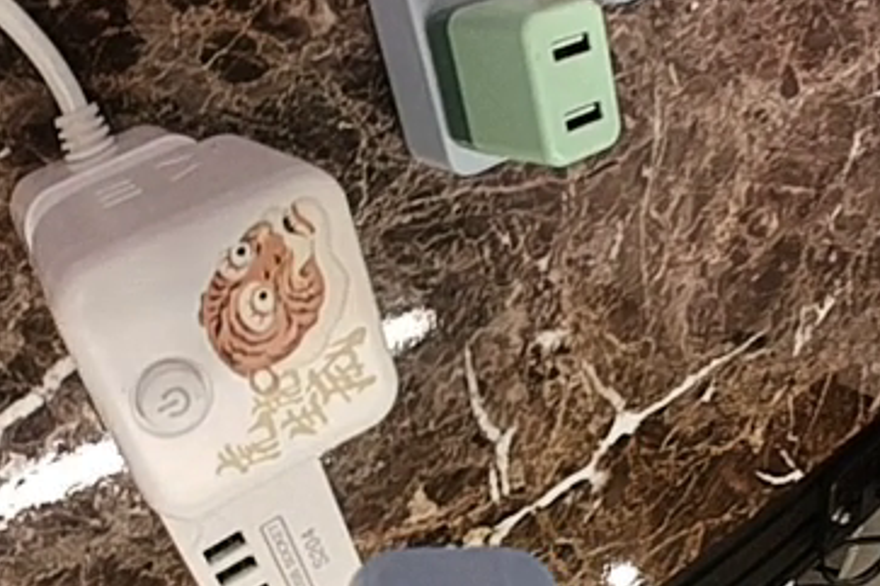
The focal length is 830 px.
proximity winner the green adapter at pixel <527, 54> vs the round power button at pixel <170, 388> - The round power button.
